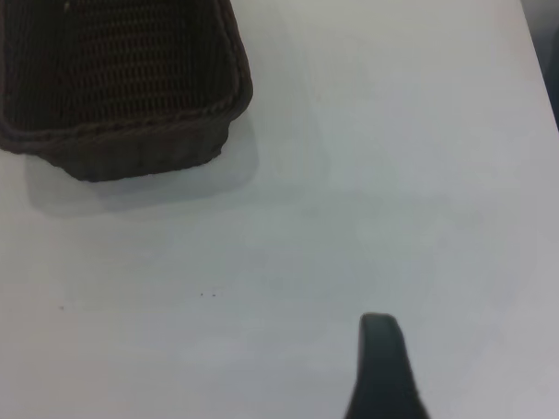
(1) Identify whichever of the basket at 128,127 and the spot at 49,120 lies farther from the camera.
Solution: That would be the spot at 49,120.
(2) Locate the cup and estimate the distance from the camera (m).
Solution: I can't see the cup here.
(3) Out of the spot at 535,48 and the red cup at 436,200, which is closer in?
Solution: I'd need a view that shows the red cup, and this one doesn't.
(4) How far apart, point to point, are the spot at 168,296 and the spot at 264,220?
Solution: About 0.106 m.
